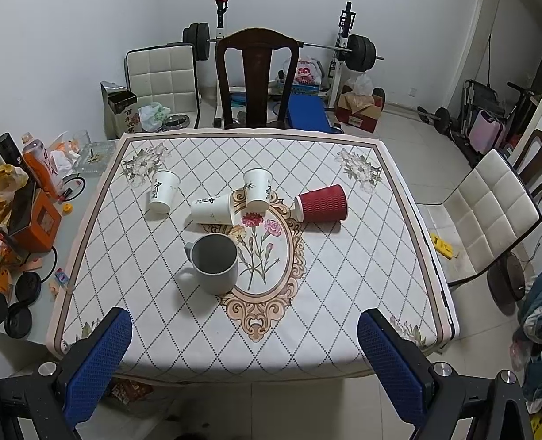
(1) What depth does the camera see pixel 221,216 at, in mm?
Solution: Approx. 582 mm
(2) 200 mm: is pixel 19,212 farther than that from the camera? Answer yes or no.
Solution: Yes
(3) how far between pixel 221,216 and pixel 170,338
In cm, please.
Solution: Approx. 28 cm
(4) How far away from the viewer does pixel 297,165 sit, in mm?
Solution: Approx. 779 mm
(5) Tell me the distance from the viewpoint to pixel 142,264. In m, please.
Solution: Approx. 0.54 m
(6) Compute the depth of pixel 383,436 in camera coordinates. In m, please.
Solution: Approx. 0.86 m
